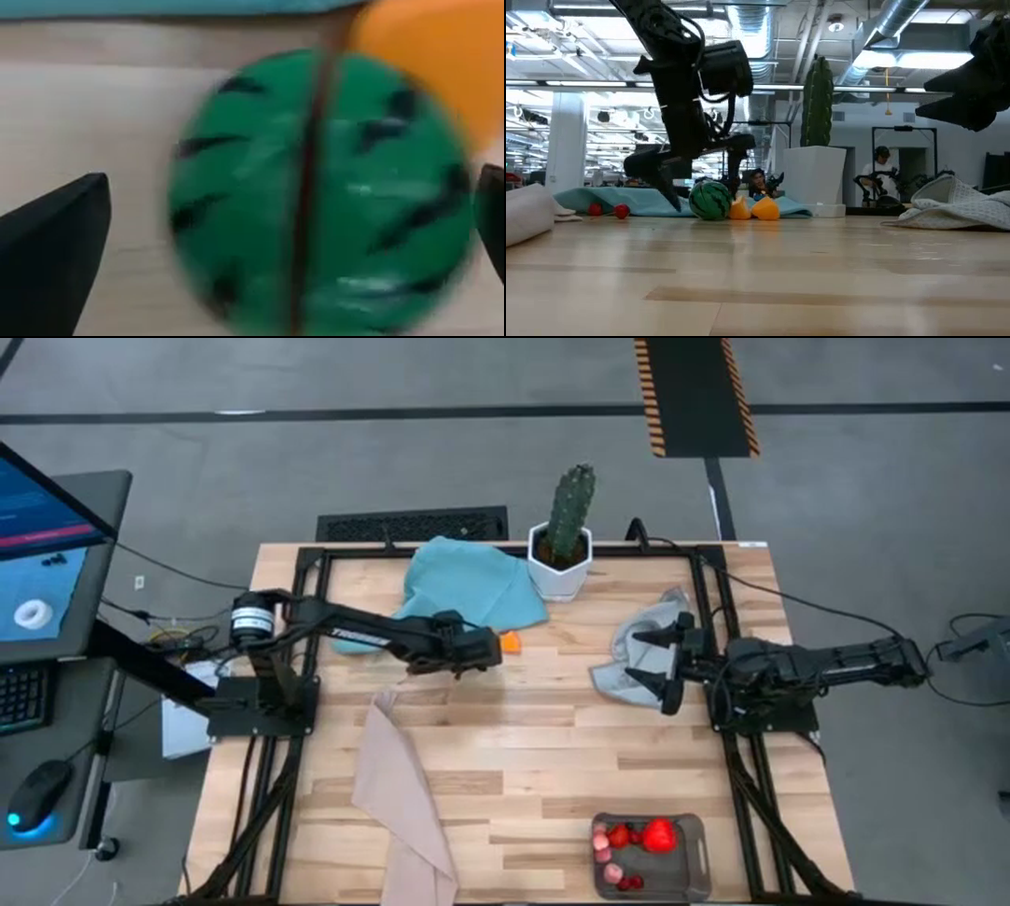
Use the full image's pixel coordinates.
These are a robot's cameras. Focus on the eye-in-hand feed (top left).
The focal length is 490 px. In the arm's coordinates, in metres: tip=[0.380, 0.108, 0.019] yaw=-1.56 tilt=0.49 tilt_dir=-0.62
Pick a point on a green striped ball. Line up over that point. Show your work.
Green striped ball: at (315, 200)
Going straight down, the gripper lands at: (289, 191)
Error right in the image ~ -0.005 m (as if seen from straight overhead; perspective puts the point's pixel right of the landing spot)
Error up in the image ~ 0.001 m
Image right, in the arm's axes = (cos(yaw), sin(yaw)) = (cos(-1.56), sin(-1.56)) = (0.011, -1.000)
Image up, in the arm's axes = (-sin(yaw), cos(yaw)) = (1.000, 0.011)
Move = error right * image right + error up * image up = -0.005 * (0.011, -1.000) + 0.001 * (1.000, 0.011) = (0.001, 0.005) m
Target = tip + move = (0.380, 0.108) + (0.001, 0.005) = (0.381, 0.113) m
Length of the move = sqrt(0.001**2 + 0.005**2) = 0.005 m
Lined up to begin with (within 0.02 m)? 0.005 < 0.02, so yes
